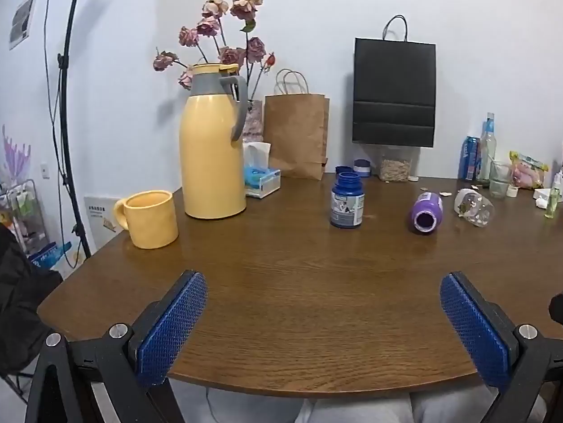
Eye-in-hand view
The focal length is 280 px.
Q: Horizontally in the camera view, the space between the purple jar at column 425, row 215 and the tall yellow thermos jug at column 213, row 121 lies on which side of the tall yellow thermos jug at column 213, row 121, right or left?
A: Right.
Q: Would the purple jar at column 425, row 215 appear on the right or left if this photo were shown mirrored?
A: Left.
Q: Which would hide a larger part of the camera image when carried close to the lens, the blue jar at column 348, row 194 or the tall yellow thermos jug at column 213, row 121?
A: The tall yellow thermos jug.
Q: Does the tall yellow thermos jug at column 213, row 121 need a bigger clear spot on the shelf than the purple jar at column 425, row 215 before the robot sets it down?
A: Yes.
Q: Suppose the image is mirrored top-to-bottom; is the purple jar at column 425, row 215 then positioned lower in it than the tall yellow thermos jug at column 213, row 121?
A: No.
